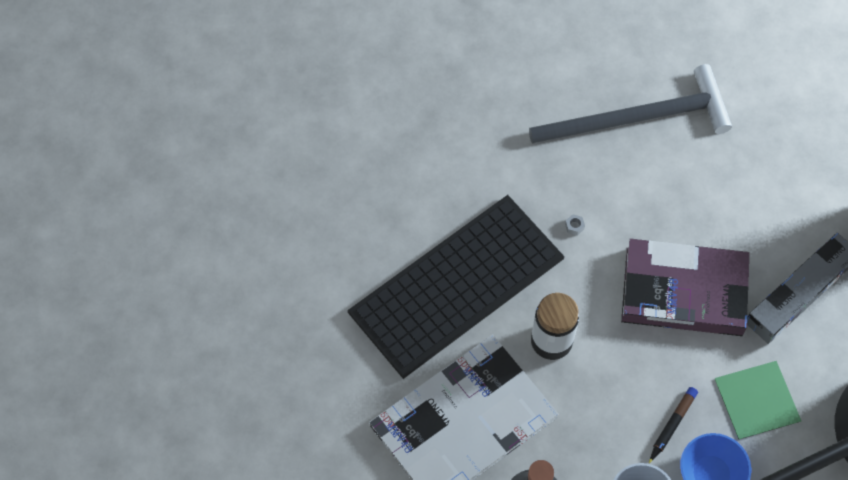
Estimate depth: the book at column 464, row 416.
a. 211 cm b. 440 cm
a
What is the depth value of the box at column 800, row 289?
a. 359 cm b. 218 cm
b
What's the camera's distance to the nut at column 578, row 221?
a. 136 cm b. 226 cm
b
Depth estimate for the hammer at column 645, row 112, please.
a. 130 cm b. 231 cm
b
is point column 523, row 258 closer than 400 cm to the camera
a. Yes b. No
a
What distance separates point column 587, row 118 from the camera?
a. 231 cm b. 76 cm c. 132 cm
a
Tell me how far into the scene point column 760, row 293 sits, measured from the camera.
a. 331 cm b. 221 cm
b
